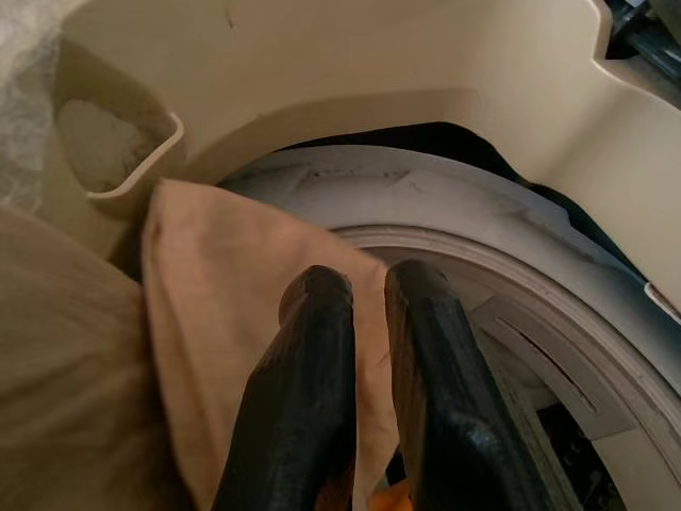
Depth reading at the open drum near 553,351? 0.335 meters
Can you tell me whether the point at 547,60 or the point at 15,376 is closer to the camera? the point at 15,376
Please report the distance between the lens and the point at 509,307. 0.331 meters
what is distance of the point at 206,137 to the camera 0.216 meters
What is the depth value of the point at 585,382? 0.330 meters
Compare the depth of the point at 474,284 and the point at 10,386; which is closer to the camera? the point at 10,386
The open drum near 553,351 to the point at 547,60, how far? 0.221 meters
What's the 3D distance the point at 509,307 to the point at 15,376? 0.309 meters
